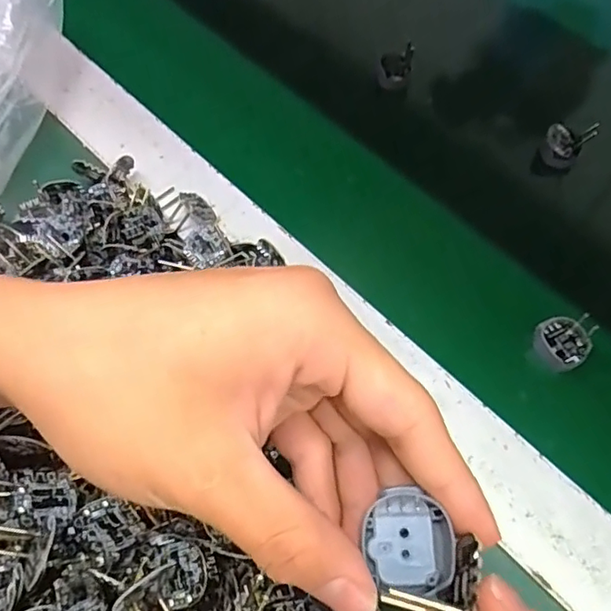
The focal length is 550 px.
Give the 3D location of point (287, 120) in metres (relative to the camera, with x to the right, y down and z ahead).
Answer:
(-0.014, -0.140, 0.419)

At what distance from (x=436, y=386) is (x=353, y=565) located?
0.166m

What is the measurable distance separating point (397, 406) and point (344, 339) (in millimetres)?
23

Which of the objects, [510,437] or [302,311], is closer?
[302,311]

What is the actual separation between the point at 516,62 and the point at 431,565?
988mm

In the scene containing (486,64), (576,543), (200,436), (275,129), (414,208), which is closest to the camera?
(200,436)

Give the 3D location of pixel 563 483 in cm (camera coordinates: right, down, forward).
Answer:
(12.6, 8.7, 27.2)

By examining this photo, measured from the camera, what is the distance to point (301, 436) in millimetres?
178

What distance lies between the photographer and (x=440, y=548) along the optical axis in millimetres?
157

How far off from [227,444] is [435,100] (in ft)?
3.356

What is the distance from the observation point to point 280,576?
0.452 feet

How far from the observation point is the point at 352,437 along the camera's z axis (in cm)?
17.9

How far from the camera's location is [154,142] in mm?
368

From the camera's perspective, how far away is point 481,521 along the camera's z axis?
15.0cm

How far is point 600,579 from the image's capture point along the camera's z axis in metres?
0.253

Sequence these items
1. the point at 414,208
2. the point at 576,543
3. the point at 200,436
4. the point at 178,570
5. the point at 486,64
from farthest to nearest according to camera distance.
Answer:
the point at 486,64
the point at 414,208
the point at 576,543
the point at 178,570
the point at 200,436

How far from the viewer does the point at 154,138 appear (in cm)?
37.0

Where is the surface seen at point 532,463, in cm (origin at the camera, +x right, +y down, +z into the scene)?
(11.3, 7.9, 27.6)

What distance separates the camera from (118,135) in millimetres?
375

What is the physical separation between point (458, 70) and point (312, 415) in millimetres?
947

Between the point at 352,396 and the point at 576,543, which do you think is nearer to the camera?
the point at 352,396

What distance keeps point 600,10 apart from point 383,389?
71.6cm
